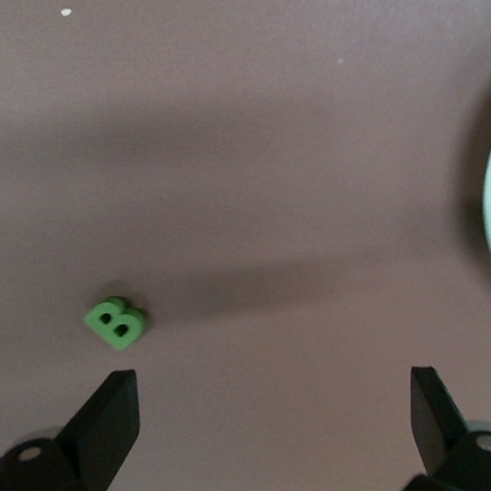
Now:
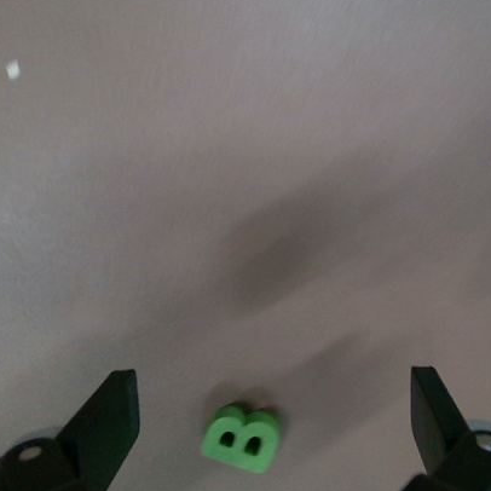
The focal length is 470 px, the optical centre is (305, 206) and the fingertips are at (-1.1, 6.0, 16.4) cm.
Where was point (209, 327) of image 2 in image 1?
[126, 239]
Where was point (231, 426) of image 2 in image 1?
[111, 310]
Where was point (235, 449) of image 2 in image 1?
[108, 327]
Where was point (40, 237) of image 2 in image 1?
[34, 129]
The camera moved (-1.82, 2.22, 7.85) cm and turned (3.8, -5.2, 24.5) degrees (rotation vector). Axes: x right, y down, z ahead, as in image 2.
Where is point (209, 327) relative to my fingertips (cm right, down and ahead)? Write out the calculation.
In image 1: (126, 239)
Lens distortion: small
Without the rotation = (126, 239) rotated by (-3.8, 5.2, -24.5) degrees = (206, 330)
Parallax in x = 206 - 209 = -3 px, too small to triangulate
Depth ~ 19.8 cm
Right of the camera = (x - centre x) * depth / focal length = (209 - 305) * 19.8 / 470 = -4.0 cm
Down from the camera = (y - centre y) * depth / focal length = (327 - 206) * 19.8 / 470 = 5.1 cm
Offset = (right, down, depth) - fingertips = (-4.0, 5.1, 19.8) - (-1.1, 6.0, 16.4) = (-2.9, -0.9, 3.4) cm
Would the fingertips close on that exact spot? no
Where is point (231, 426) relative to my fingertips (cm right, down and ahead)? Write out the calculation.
In image 1: (111, 310)
Lens distortion: small
Without the rotation = (111, 310) rotated by (-3.8, 5.2, -24.5) degrees = (220, 401)
Parallax in y = 401 - 426 = -25 px
Pixels from centre = 401 - 206 = 195 px
Depth = (focal length * move down - pixels from centre * move ahead) / parallax = (470 * 2.22 - 195 * 7.85) / (-25) = (1043.4 - 1530.75) / (-25) = -487.35 / (-25) = 19.5 cm
Right of the camera = (x - centre x) * depth / focal length = (231 - 305) * 19.5 / 470 = -3.1 cm
Down from the camera = (y - centre y) * depth / focal length = (426 - 206) * 19.5 / 470 = 9.1 cm
Offset = (right, down, depth) - fingertips = (-3.1, 9.1, 19.5) - (-1.1, 6.0, 16.4) = (-2.0, 3.1, 3.1) cm
Would the fingertips close on that exact spot? no
